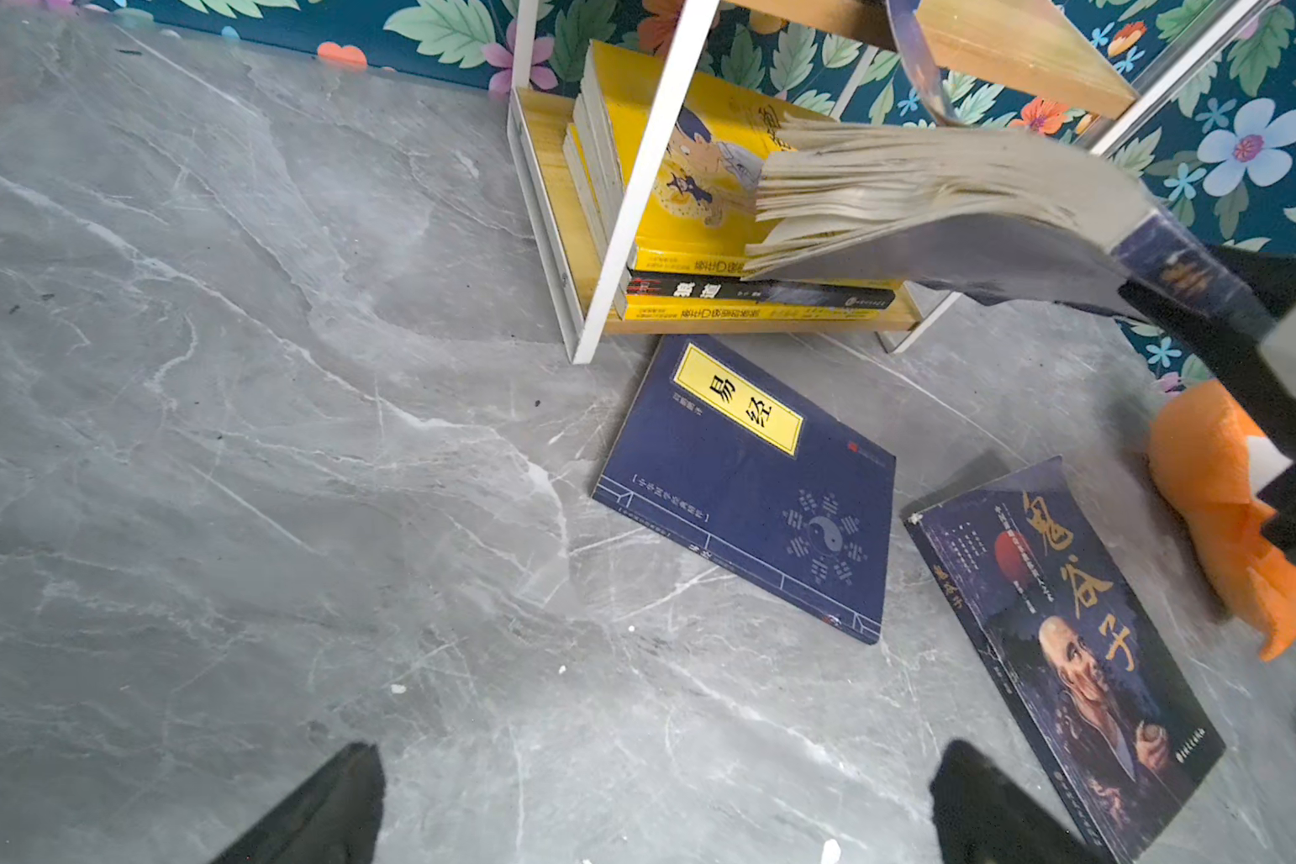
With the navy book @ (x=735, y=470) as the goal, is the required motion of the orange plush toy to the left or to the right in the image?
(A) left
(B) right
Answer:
A
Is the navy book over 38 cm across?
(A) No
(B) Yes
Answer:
A
